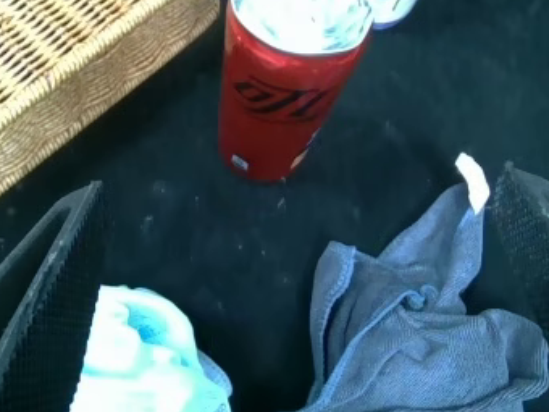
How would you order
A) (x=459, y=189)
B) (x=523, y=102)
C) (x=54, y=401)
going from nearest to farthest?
(x=54, y=401) → (x=459, y=189) → (x=523, y=102)

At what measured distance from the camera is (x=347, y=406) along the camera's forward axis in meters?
0.265

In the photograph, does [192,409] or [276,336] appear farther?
[276,336]

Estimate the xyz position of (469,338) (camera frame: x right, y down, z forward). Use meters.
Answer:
(0.098, 0.067, 0.265)

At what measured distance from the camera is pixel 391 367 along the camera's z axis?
0.263 m

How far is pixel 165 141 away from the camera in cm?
32.1

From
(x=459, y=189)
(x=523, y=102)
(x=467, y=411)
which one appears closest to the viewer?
(x=467, y=411)

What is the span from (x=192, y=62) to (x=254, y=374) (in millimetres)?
198

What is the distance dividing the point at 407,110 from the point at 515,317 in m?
0.146

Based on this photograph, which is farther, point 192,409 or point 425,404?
point 425,404

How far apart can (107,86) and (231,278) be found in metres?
0.132

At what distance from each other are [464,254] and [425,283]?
2.7cm

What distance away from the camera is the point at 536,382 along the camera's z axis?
26.8 cm

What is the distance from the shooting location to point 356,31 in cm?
19.2

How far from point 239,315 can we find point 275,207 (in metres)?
0.068

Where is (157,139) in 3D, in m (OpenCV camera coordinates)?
(-0.072, -0.041, 0.320)

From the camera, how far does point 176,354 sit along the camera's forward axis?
213 mm

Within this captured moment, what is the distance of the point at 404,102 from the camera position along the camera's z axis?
0.352 m

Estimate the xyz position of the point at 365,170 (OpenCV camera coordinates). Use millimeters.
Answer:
(58, -23, 335)

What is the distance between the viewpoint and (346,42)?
0.627 ft

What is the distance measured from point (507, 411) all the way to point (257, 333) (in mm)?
134

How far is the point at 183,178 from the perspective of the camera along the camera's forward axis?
316 millimetres

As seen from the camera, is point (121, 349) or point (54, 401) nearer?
point (54, 401)
